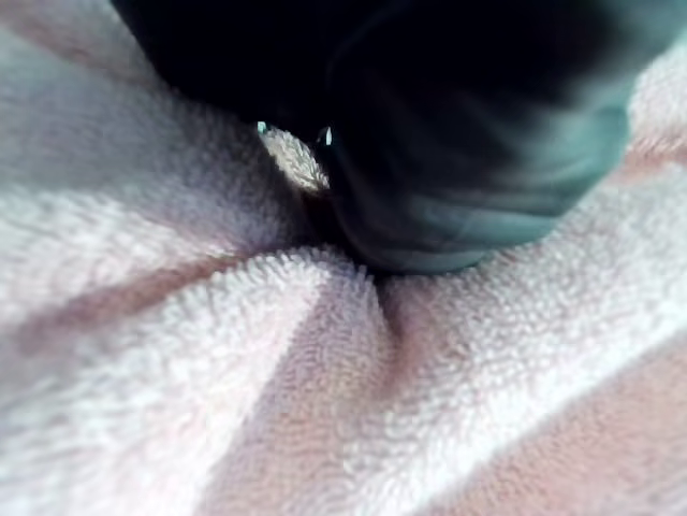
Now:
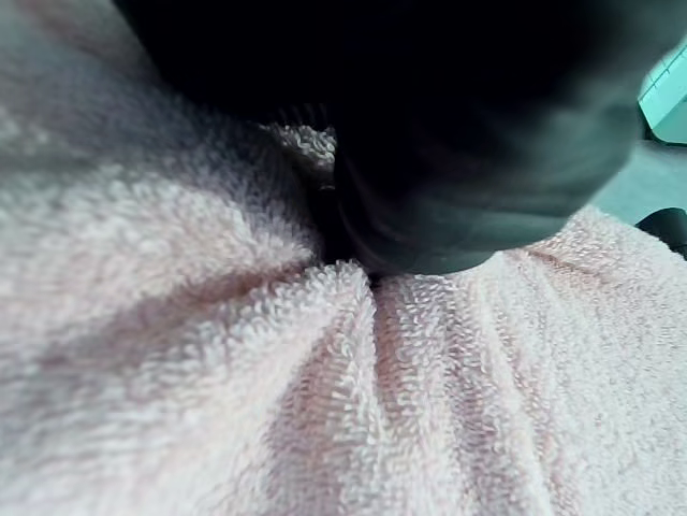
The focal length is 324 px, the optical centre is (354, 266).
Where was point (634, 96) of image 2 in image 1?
on the gripper
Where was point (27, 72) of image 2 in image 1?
moved
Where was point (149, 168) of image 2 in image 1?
moved
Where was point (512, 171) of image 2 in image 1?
on the gripper
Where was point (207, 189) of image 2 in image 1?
moved
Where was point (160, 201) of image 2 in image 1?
moved
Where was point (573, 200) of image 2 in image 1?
on the gripper
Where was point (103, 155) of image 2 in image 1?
moved
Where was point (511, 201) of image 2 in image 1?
on the gripper
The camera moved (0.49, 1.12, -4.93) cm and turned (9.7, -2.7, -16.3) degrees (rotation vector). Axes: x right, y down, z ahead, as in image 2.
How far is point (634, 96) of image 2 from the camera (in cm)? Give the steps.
Match in image 1: it moves with the camera, so can't triangulate
Estimated depth ≈ 5.1 cm
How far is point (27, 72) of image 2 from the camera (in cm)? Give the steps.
Match in image 1: it moved, so can't triangulate
Estimated depth ≈ 6.1 cm
